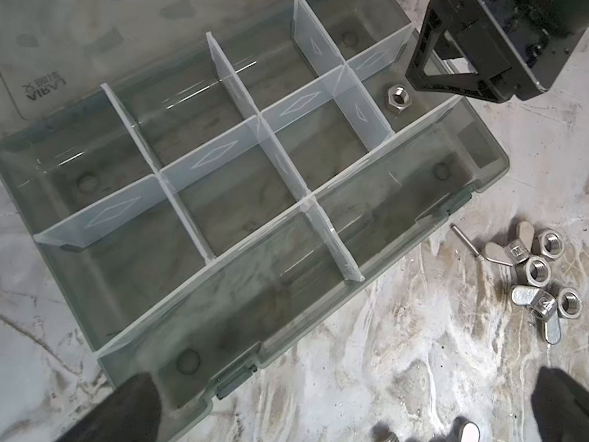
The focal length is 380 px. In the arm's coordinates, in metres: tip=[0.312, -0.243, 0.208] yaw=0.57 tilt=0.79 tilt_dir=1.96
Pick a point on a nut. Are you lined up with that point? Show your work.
Nut: at (399, 99)
Going straight down, the gripper lands at: (296, 340)
Error right in the image ≈ 0.085 m
Error up in the image ≈ 0.188 m
Image right, in the arm's axes = (cos(yaw), sin(yaw)) = (cos(0.57), sin(0.57)) = (0.842, 0.540)
Image up, in the arm's axes = (-sin(yaw), cos(yaw)) = (-0.540, 0.842)
Move = error right × image right + error up × image up = 0.085 × (0.842, 0.540) + 0.188 × (-0.540, 0.842) = (-0.030, 0.204) m
New position = tip + move = (0.312, -0.243) + (-0.030, 0.204) = (0.282, -0.039) m
Length of the move = √((-0.030)² + 0.204²) = 0.206 m
Lined up (within 0.02 m)? 0.206 ≥ 0.02, so no
